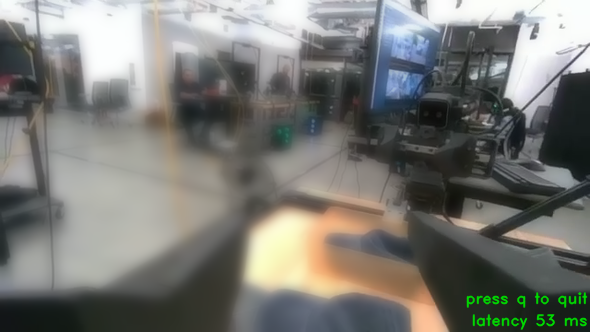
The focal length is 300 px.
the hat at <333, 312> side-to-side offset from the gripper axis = 3.5cm right
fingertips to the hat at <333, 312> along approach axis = 20.0cm
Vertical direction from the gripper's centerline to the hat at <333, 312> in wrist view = down
